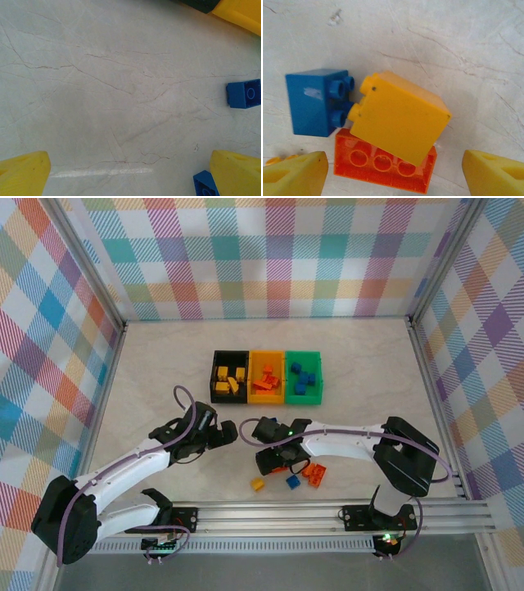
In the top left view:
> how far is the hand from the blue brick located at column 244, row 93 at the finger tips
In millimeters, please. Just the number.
173
